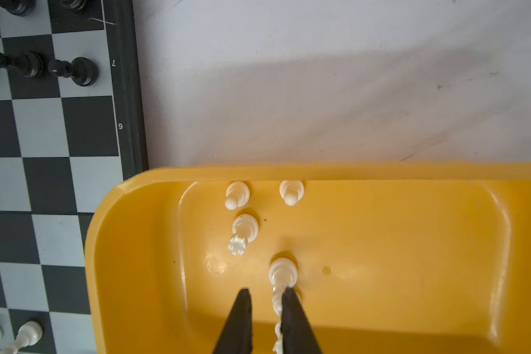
From the end effector fingertips to the yellow tray at pixel (427, 257) it is 129 mm.
